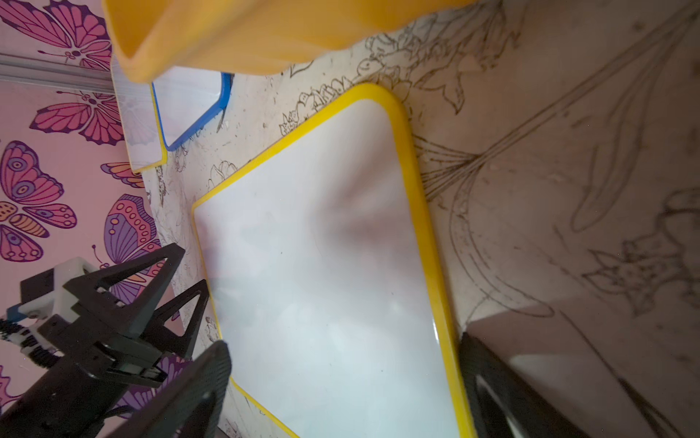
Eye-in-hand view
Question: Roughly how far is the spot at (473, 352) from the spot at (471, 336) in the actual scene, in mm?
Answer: 6 millimetres

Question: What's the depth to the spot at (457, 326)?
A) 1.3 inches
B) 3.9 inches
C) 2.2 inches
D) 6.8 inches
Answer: B

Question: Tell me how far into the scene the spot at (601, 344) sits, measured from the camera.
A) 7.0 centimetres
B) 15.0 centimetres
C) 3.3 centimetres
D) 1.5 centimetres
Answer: A

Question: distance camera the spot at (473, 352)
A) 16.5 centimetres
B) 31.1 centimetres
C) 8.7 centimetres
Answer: C

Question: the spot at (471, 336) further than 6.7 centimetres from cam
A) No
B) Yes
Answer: B

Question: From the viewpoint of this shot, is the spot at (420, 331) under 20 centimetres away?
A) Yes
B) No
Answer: A

